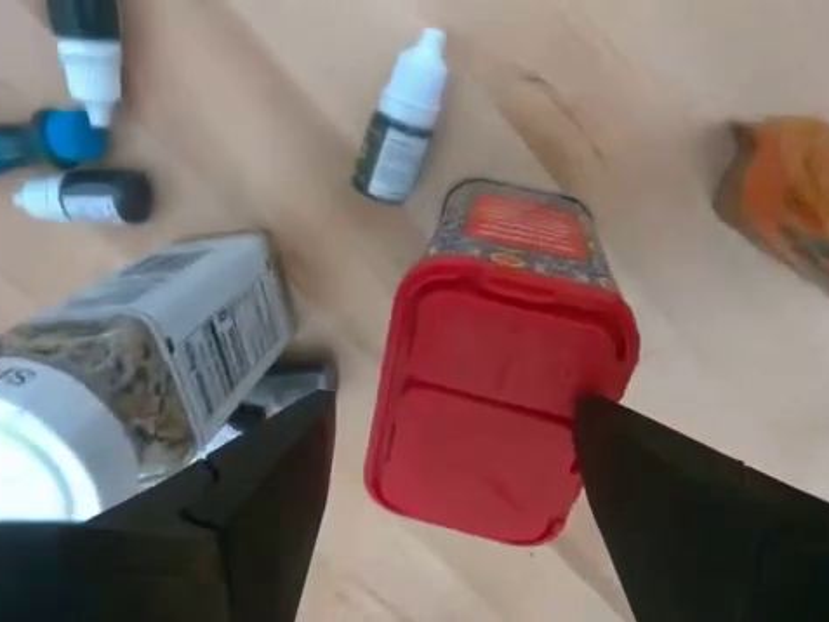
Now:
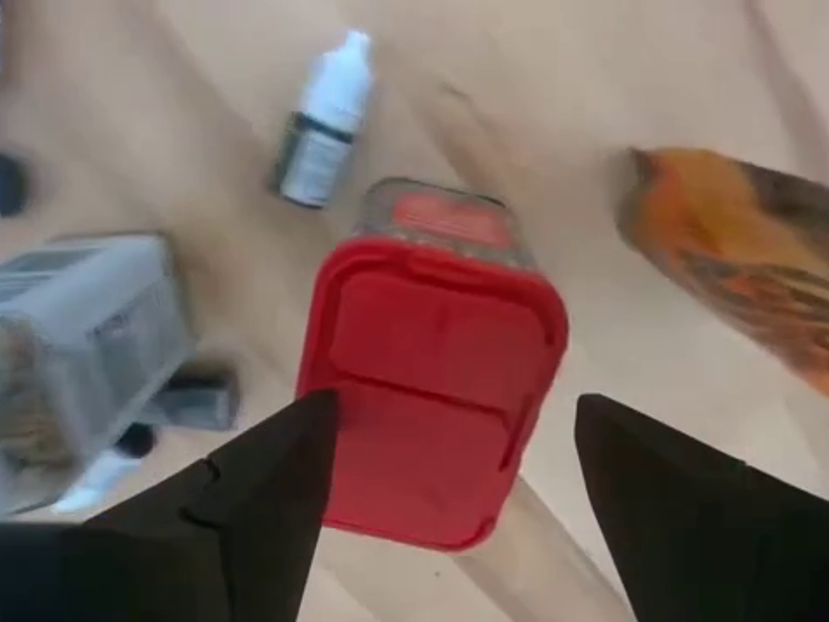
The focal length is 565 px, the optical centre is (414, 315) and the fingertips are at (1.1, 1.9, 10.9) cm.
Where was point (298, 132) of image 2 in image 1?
[377, 132]
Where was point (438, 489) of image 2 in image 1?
[510, 489]
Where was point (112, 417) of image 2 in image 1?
[222, 399]
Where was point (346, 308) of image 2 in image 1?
[423, 323]
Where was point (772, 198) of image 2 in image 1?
out of view
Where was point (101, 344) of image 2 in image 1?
[213, 335]
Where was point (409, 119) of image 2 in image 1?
[487, 108]
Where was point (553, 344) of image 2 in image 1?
[624, 358]
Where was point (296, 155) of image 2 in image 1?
[377, 154]
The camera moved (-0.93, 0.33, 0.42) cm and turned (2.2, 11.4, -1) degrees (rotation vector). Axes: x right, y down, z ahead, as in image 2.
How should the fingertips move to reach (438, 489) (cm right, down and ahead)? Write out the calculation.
Same point in image 1: (510, 489)
Lens distortion: small
Corrected for the turn = (510, 489) rotated by (-2.2, -11.4, 1) degrees = (394, 511)
Shift in x = 394 − 438 = -44 px
Pixels from centre = 394 − 414 = -20 px
Depth = (focal length × move right − pixels from centre × move ahead) / shift = (565 × (-0.93) − (-20) × 0.42) / (-44) = (-525.45 − (-8.4)) / (-44) = -517.05 / (-44) = 11.8 cm
Right of the camera = (x − centre x) × depth / focal length = (438 − 414) × 11.8 / 565 = 0.5 cm
Down from the camera = (y − centre y) × depth / focal length = (489 − 315) × 11.8 / 565 = 3.6 cm
From the fingertips = (right, down, depth) − fingertips = (0.5, 3.6, 11.8) − (1.1, 1.9, 10.9) = (-0.6, 1.7, 0.9) cm
Would the fingertips close on that exact spot? no
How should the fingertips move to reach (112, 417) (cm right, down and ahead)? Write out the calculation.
Same point in image 1: (222, 399)
Lens distortion: small, but there's too little parallax to triangulate reliably
Depth by eye ≈ 14.1 cm
Right of the camera = (x − centre x) × depth / focal length = (112 − 414) × 14.1 / 565 = -7.5 cm
Down from the camera = (y − centre y) × depth / focal length = (417 − 315) × 14.1 / 565 = 2.5 cm
From the fingertips = (right, down, depth) − fingertips = (-7.5, 2.5, 14.1) − (1.1, 1.9, 10.9) = (-8.6, 0.6, 3.2) cm
Would the fingertips close on that exact spot? no
